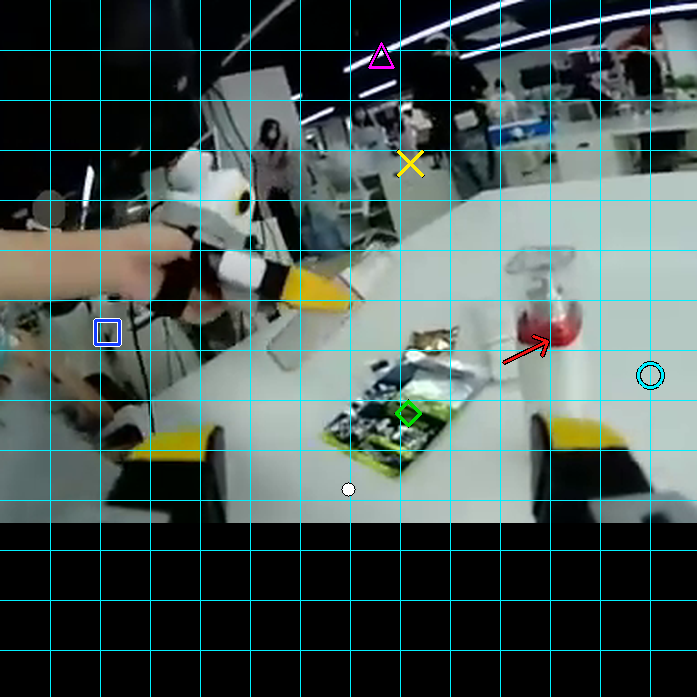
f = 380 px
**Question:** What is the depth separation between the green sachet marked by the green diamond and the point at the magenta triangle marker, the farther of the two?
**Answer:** Subtracting the depth of the green sachet marked by the green diamond from that of the point at the magenta triangle marker gives 4.44 m.

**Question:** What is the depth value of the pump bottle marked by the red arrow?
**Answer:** The camera depth at the pump bottle marked by the red arrow is 0.19 m.

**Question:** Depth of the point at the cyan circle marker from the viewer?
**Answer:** The z-distance from the camera to the point at the cyan circle marker is 0.25 m.

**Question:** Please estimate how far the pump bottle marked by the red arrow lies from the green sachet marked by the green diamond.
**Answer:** The estimated distance from the green sachet marked by the green diamond to the pump bottle marked by the red arrow is 0.20 m.

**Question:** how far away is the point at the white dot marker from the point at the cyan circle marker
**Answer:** The vector from the point at the cyan circle marker to the point at the white dot marker has a length of 0.29 m.

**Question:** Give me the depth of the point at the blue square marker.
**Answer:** The camera sees the point at the blue square marker at a depth of 1.71 m.

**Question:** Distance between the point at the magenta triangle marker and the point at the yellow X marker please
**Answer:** The 3D distance between the point at the magenta triangle marker and the point at the yellow X marker comes to 2.65 m.

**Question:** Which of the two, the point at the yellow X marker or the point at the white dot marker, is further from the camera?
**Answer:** When the point at the yellow X marker and the point at the white dot marker are compared by camera distance, the farther is the point at the yellow X marker.

